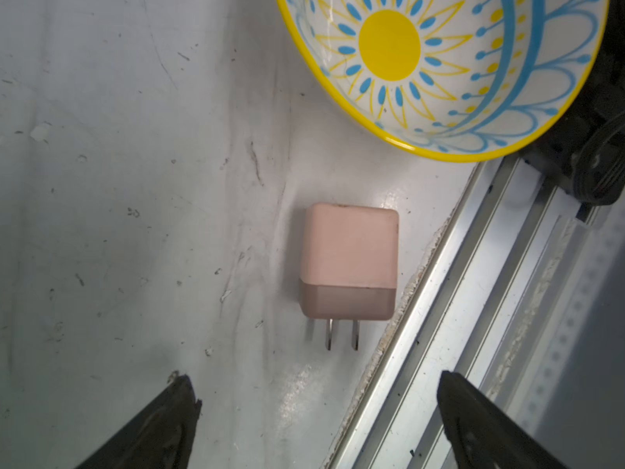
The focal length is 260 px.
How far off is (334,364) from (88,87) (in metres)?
0.162

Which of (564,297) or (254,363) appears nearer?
(254,363)

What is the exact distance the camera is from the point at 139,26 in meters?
0.112

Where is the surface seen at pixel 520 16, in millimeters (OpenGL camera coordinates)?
(90, 89, -116)

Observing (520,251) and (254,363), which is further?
(520,251)

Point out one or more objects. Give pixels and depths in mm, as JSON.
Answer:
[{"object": "pink plug", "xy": [350, 259], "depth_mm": 104}]

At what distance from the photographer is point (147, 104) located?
0.373 feet

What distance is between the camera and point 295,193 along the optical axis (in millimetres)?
127

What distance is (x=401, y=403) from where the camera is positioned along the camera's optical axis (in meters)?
0.143

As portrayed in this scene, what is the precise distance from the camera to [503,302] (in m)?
0.152

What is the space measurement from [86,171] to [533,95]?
184 millimetres

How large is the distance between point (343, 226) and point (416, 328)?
0.077 m

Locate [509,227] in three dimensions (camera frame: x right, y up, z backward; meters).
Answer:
(0.112, 0.004, -0.151)

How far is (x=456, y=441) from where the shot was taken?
0.271 feet

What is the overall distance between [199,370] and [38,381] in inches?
2.55

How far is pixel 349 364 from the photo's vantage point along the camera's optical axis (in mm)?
136

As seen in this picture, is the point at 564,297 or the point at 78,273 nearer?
the point at 78,273

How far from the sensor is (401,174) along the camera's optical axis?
0.137 m
